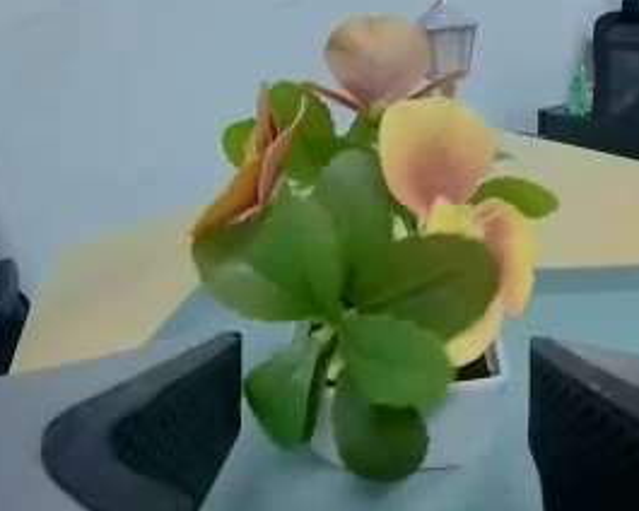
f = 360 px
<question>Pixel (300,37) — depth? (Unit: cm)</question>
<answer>Depth: 88.4 cm.</answer>
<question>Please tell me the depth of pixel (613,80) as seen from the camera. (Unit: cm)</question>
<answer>Approximately 69.6 cm.</answer>
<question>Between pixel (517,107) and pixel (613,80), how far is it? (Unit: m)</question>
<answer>I get 0.713 m.</answer>
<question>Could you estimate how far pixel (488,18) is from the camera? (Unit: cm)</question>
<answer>It's 109.0 cm away.</answer>
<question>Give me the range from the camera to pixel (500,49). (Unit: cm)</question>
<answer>It's roughly 118.1 cm from the lens.</answer>
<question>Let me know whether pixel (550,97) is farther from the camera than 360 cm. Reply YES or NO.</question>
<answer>NO</answer>
